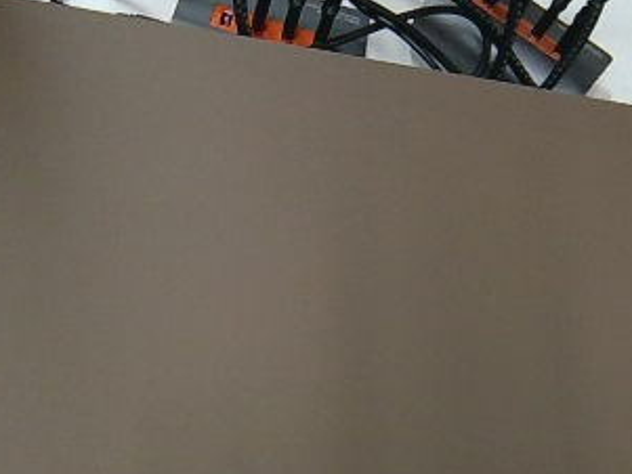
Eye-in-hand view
Query: What is the Euclidean distance between the point at (439, 240) and the point at (500, 170) in inches?
Result: 1.6 inches
Query: Tell me the distance from the camera to the point at (570, 428). Give it in inches.
Result: 12.9 inches
Query: I'd like the distance from the camera to the point at (557, 399). Give it in inches.
Result: 13.1 inches
Query: depth from camera for the point at (614, 319)
Give it in inches.
Result: 13.9 inches
Query: Taking depth into account, what's the distance between the point at (557, 399) and the point at (614, 319) in inches?
Result: 1.6 inches
Query: the depth at the point at (439, 240) in inches?
Result: 13.9 inches
Query: What distance separates the point at (597, 464) from the camera in inches?
Result: 12.7 inches
